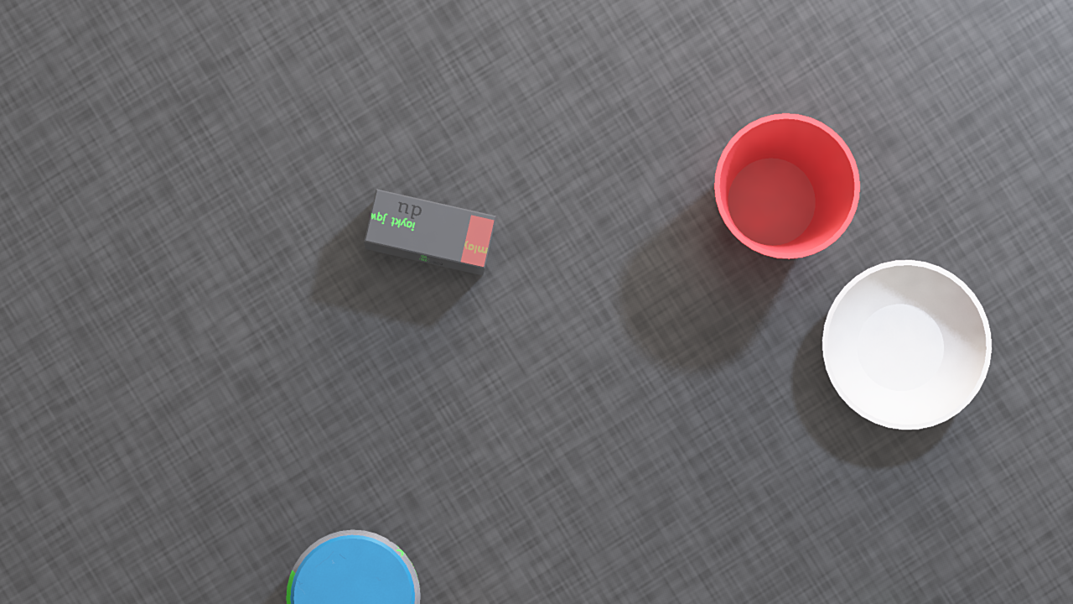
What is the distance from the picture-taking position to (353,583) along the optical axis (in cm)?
184.9

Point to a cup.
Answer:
(787,185)

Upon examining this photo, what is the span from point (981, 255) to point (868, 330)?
0.274 feet

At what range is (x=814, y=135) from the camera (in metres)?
1.922

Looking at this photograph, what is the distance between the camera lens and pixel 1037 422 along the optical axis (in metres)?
1.985

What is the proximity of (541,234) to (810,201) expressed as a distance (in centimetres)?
16.5

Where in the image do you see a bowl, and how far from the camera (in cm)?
(907,345), 198.2 cm

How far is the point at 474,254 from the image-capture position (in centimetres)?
193.2

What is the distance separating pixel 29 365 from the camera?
1.966 m

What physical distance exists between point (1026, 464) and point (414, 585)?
1.278 ft

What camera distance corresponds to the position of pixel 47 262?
1971mm

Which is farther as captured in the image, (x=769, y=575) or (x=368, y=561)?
(x=769, y=575)

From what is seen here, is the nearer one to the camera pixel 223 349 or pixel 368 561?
pixel 368 561

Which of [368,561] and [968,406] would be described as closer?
[368,561]

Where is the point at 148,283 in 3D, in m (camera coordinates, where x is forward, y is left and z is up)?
(1.972, 0.234, 0.011)

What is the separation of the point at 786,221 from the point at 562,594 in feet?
0.863

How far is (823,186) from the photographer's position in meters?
1.966

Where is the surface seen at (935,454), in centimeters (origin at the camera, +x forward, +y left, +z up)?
(198.1, -24.2, -9.2)

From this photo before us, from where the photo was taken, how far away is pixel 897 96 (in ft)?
6.554
